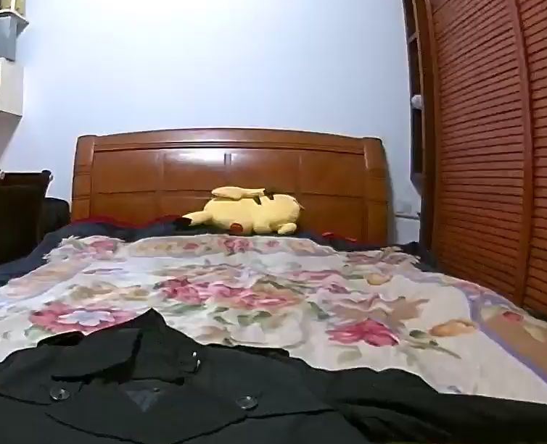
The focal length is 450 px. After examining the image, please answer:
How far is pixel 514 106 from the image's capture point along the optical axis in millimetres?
1083

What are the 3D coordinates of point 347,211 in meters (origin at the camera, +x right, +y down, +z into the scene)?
(0.321, -0.056, 1.969)

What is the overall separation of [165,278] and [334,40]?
1507 mm

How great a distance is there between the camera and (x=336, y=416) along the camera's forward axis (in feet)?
1.352

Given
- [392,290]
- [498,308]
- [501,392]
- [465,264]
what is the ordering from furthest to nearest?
1. [465,264]
2. [392,290]
3. [498,308]
4. [501,392]

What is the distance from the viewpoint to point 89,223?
1.716 m

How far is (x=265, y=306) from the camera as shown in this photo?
895mm

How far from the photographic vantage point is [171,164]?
76.68 inches

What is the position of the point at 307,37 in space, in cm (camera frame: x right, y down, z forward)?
(19.7, -89.6, 204.5)

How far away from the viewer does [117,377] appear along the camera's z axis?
1.603 ft

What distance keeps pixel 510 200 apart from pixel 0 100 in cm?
204.6

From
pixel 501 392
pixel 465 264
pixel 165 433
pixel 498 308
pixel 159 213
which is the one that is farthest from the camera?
pixel 159 213

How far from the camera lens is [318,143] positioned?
2.012 meters

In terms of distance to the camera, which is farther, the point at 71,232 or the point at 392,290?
the point at 71,232

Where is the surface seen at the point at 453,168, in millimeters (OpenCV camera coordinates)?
(648, -223, 1544)

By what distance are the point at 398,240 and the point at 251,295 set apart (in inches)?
50.10

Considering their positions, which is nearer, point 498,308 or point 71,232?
point 498,308

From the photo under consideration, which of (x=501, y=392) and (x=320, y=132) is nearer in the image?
(x=501, y=392)

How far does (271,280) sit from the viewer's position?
1146 mm

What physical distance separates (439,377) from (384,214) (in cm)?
148.2

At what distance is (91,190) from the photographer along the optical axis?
1.913m

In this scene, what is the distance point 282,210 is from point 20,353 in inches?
52.71

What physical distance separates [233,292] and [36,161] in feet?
4.978
